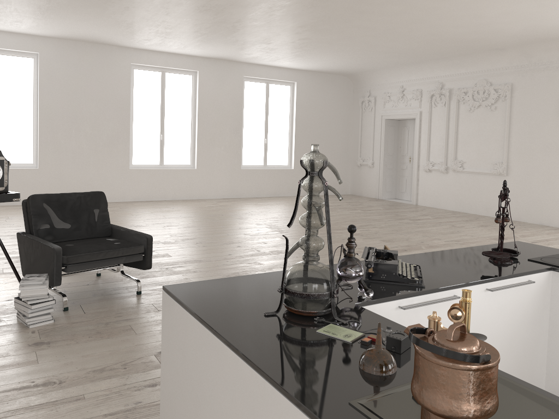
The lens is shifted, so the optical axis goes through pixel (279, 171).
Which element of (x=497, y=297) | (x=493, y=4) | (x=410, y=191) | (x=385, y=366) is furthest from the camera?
(x=410, y=191)

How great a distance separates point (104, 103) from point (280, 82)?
17.0 feet

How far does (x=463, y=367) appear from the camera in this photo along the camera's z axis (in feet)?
3.07

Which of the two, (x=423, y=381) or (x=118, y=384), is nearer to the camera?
(x=423, y=381)

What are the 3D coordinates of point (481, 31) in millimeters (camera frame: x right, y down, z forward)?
(3852, -2656, 9216)

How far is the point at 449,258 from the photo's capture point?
289 centimetres

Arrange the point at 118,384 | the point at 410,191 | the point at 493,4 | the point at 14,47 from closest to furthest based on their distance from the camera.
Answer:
the point at 118,384 → the point at 493,4 → the point at 14,47 → the point at 410,191

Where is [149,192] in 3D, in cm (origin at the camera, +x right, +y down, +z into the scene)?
(-334, 55, 1241)

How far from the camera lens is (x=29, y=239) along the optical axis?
4550mm

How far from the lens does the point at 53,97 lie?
11.1m

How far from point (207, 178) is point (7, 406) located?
10547 millimetres

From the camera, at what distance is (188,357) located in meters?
1.88

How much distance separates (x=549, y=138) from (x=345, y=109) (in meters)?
6.54

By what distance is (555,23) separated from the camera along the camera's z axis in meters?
8.44

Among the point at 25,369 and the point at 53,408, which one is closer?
the point at 53,408

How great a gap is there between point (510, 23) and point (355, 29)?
276 centimetres

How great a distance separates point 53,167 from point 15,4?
405 centimetres

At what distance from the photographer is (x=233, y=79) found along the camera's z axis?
13437 mm

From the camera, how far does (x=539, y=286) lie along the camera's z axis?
2694 mm

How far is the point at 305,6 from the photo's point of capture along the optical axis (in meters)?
7.93

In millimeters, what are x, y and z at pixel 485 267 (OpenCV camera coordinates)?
(1148, 539, 2689)

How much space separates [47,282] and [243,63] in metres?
10.4

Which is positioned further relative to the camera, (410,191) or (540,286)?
(410,191)
